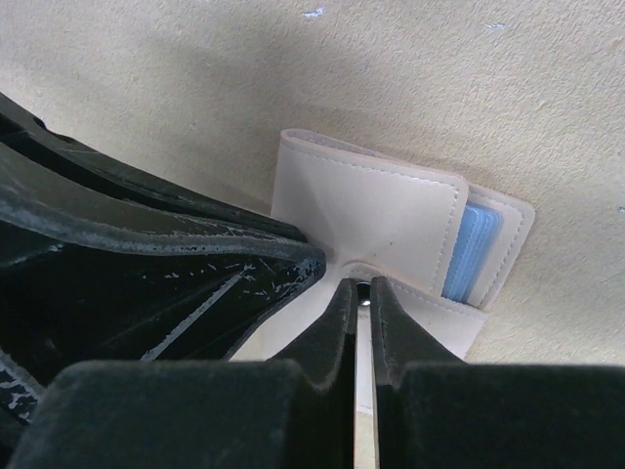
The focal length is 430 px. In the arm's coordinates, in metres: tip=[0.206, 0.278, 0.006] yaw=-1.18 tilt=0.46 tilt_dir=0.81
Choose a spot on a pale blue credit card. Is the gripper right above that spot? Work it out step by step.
Pale blue credit card: pixel (479, 229)
Spot straight below the gripper: (366, 277)
Error right in the image ≈ 0.037 m
Error up in the image ≈ 0.024 m
Image right, in the arm's axes = (cos(yaw), sin(yaw)) = (cos(-1.18), sin(-1.18)) = (0.381, -0.925)
Image up, in the arm's axes = (-sin(yaw), cos(yaw)) = (0.925, 0.381)
Move = error right × image right + error up × image up = 0.037 × (0.381, -0.925) + 0.024 × (0.925, 0.381) = (0.036, -0.025) m
New position = tip + move = (0.206, 0.278) + (0.036, -0.025) = (0.242, 0.253) m
Distance to move = √(0.036² + (-0.025)²) = 0.044 m
Lined up (within 0.02 m)? 0.044 ≥ 0.02, so no
